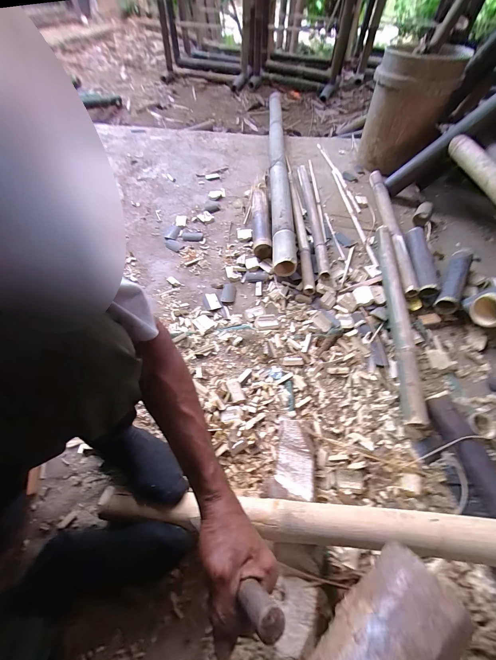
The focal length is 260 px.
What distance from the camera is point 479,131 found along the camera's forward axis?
33.53 inches

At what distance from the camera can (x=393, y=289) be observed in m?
0.71

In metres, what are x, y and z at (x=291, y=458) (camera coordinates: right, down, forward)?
(0.084, 0.247, 0.496)

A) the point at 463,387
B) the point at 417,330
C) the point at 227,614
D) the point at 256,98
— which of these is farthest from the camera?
the point at 256,98

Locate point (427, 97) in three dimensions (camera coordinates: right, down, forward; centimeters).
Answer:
(62.7, -81.6, 90.8)

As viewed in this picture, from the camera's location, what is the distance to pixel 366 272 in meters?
0.82

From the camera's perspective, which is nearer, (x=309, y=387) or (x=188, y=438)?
(x=188, y=438)

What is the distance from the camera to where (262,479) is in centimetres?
51.4

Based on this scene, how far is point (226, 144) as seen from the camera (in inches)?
47.89

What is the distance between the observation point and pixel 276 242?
2.515 ft

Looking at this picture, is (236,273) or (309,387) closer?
(309,387)

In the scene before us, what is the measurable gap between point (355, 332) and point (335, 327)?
0.183 feet

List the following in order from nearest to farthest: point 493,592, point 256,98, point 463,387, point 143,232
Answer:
point 493,592 < point 463,387 < point 143,232 < point 256,98

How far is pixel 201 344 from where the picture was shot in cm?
66.6

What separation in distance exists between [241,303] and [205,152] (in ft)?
2.98

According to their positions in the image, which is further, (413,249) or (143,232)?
(143,232)

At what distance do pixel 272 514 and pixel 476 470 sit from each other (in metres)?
0.39

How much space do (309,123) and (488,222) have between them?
138.9 cm

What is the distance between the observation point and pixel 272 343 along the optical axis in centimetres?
67.1

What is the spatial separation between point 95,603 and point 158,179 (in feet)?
4.17

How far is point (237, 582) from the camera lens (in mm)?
252

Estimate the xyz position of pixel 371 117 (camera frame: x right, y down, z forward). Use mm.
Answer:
(488, -844, 1030)

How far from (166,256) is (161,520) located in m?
0.70
